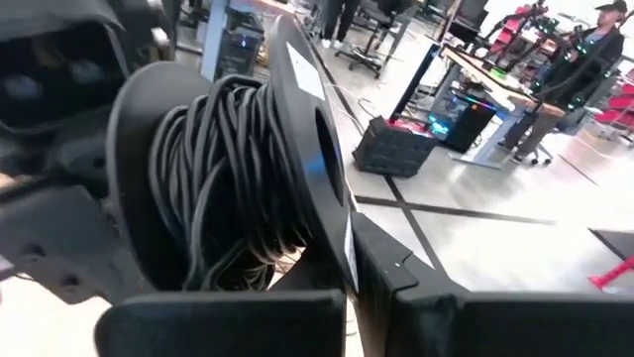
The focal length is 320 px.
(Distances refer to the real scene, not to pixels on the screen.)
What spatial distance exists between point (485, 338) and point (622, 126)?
22.203 feet

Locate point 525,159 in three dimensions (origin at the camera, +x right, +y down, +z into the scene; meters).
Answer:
(2.381, -0.200, 3.601)

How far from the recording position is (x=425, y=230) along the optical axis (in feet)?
6.675

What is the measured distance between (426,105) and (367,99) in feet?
2.368

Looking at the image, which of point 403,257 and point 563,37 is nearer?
point 403,257

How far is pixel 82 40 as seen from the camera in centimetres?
10.5

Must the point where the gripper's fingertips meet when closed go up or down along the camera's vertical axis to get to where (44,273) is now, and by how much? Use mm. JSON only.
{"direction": "down", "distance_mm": 18}

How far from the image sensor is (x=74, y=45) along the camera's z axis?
4.11 inches

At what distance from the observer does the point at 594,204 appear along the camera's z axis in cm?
333.3

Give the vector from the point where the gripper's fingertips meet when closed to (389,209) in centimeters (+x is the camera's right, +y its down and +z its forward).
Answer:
(46.9, 19.5, 196.9)

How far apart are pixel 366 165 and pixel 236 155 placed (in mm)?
2212

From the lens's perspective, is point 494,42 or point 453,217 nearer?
point 453,217

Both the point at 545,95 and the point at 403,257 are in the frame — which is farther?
the point at 545,95

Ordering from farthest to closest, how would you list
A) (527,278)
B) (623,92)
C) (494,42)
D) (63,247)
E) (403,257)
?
(623,92) → (494,42) → (527,278) → (63,247) → (403,257)

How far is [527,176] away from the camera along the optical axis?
130.63 inches

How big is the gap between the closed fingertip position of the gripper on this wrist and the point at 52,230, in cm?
10.5

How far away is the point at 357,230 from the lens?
0.292 ft

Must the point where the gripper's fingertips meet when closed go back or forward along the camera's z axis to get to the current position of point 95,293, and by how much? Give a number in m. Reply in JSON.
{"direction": "forward", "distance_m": 0.020}

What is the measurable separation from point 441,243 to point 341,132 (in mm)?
1189

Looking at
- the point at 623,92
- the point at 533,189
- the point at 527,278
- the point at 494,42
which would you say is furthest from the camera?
the point at 623,92

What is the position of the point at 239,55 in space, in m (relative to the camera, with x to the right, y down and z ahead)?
(-0.583, -0.925, 2.422)

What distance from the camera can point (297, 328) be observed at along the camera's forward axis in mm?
34

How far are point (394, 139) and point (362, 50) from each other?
254.8 cm

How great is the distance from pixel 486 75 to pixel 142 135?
321.6cm

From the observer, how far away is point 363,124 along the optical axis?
290.4 cm

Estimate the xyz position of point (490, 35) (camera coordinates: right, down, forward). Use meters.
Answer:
(1.831, -1.480, 3.313)

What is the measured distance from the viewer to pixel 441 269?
1807 millimetres
